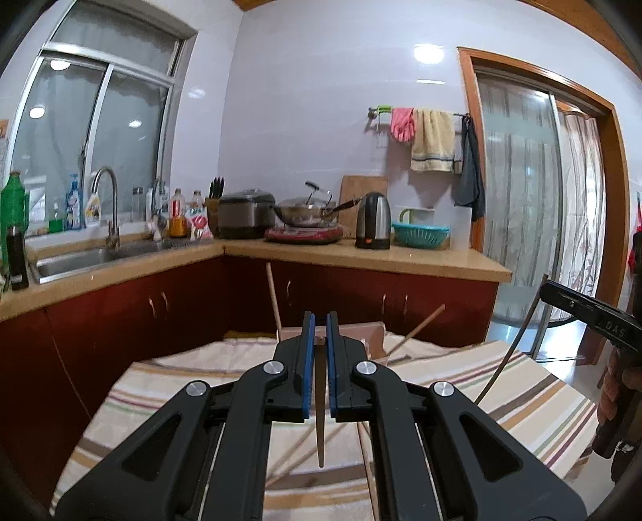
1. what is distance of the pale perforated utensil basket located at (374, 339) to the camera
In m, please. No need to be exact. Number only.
0.42
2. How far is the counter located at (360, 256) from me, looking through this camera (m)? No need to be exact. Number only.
0.83
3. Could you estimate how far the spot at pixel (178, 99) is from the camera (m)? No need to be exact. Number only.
1.15
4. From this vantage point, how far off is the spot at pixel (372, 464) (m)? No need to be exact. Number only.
0.26
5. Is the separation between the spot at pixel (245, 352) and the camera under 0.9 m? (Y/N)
Y
